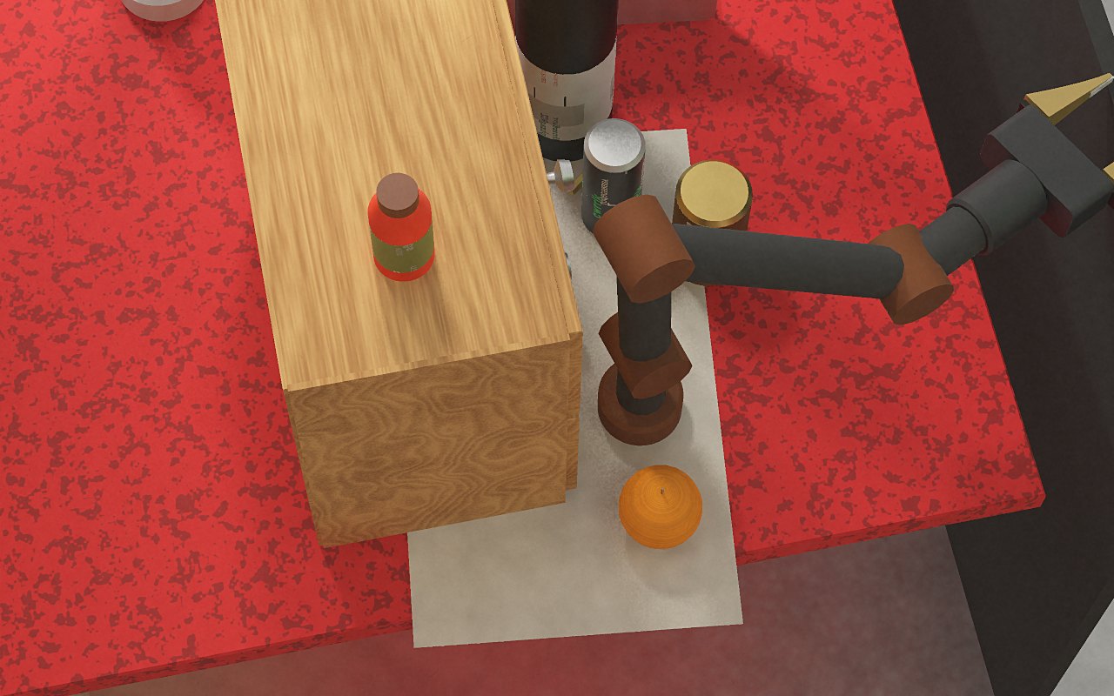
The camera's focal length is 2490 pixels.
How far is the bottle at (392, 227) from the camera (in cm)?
179.6
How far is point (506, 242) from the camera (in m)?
1.86
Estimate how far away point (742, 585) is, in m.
2.97
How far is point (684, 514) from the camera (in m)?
2.07
